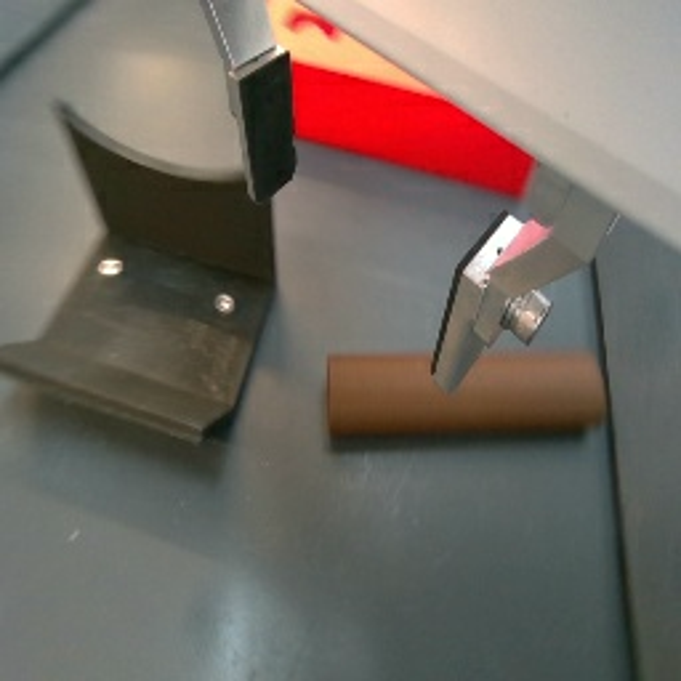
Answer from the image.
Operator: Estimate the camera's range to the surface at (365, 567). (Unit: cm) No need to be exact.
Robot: 20 centimetres.
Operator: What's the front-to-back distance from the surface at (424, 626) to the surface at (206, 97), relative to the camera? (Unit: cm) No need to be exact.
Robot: 17 centimetres.
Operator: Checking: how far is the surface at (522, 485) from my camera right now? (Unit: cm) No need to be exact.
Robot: 22 centimetres.
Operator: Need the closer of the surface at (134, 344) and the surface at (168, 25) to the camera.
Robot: The surface at (134, 344).
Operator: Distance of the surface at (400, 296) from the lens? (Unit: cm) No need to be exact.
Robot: 27 centimetres.
